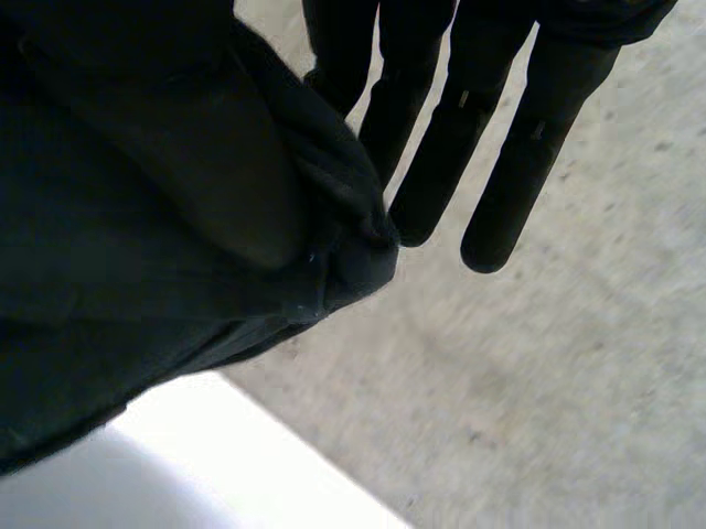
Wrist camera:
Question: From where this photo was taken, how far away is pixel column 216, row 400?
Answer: 41.2 cm

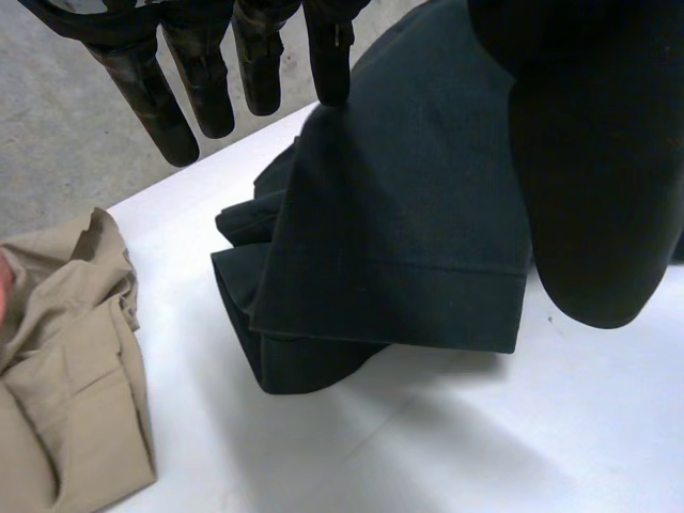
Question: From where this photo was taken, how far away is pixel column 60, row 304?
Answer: 32.6 cm

